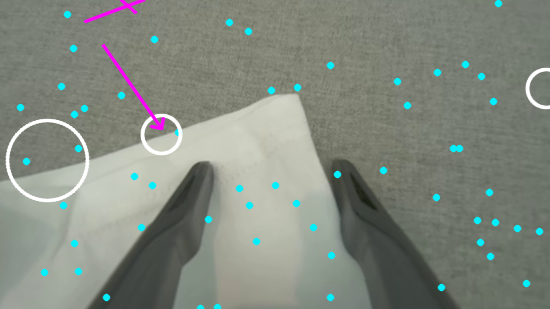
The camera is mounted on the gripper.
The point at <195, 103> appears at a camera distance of 12.3 centimeters.
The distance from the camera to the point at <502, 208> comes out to 11.1 centimeters.
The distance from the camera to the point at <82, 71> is 12.8 centimeters.
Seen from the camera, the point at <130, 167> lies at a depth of 11.2 centimeters.
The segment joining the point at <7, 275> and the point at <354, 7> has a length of 17.7 centimeters.
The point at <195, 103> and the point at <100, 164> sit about 4.3 centimeters from each other.
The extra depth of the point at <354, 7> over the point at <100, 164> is 3.0 centimeters.
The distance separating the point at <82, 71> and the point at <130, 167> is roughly 5.4 centimeters.
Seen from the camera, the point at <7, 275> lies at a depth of 10.1 centimeters.
